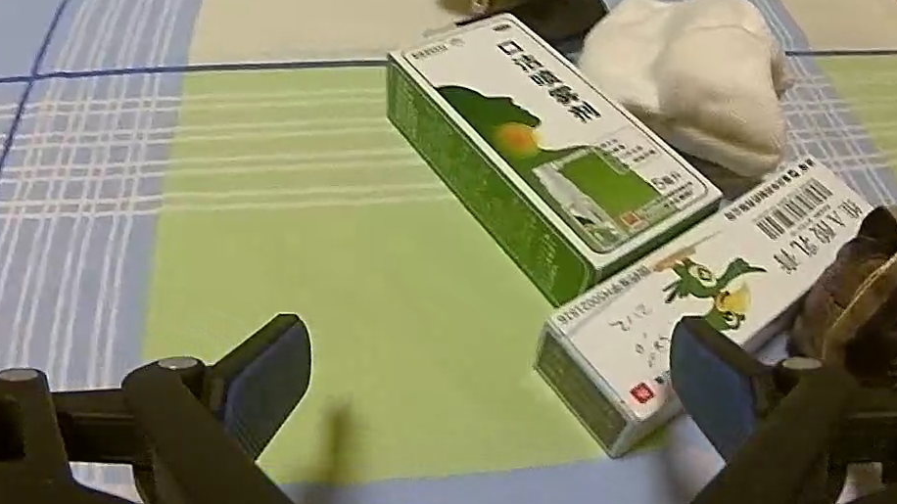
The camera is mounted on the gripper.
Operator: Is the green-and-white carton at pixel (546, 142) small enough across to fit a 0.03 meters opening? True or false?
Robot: False.
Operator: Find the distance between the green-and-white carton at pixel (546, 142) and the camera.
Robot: I'd estimate 9.1 inches.
